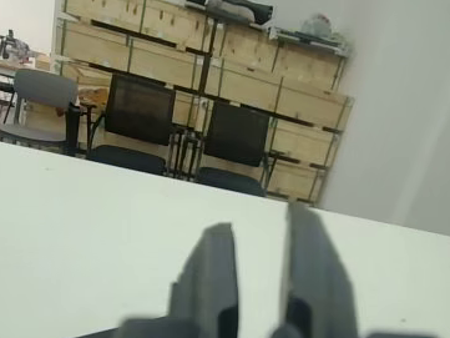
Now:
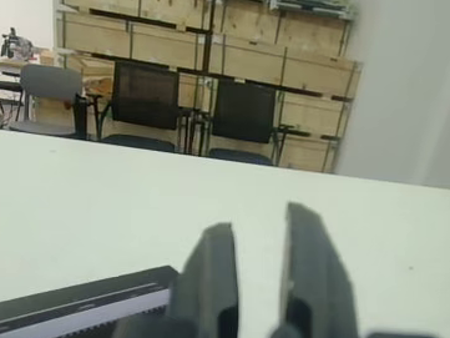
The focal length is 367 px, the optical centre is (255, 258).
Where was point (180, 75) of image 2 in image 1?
[176, 93]
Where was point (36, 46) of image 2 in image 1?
[33, 50]
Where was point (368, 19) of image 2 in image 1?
[362, 57]
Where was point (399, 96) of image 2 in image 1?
[387, 133]
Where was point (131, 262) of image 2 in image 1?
[128, 301]
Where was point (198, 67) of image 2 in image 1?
[195, 87]
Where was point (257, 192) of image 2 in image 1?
[252, 226]
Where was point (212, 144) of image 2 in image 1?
[203, 162]
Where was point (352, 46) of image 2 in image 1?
[344, 82]
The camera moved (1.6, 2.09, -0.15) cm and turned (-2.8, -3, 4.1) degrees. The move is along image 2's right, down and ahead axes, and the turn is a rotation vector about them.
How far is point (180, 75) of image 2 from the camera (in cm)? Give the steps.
In image 1: (176, 93)
Lens distortion: small
Without the rotation = (176, 93) rotated by (2.8, 3, -4.1) degrees = (182, 78)
Parallax in y = 78 - 75 = 3 px, too small to triangulate
Depth by eye ≈ 242.0 cm
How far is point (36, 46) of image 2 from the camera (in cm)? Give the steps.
In image 1: (33, 50)
Lens distortion: small
Without the rotation = (33, 50) rotated by (2.8, 3, -4.1) degrees = (38, 49)
Parallax in y = 49 - 46 = 3 px, too small to triangulate
Depth by eye ≈ 283.4 cm
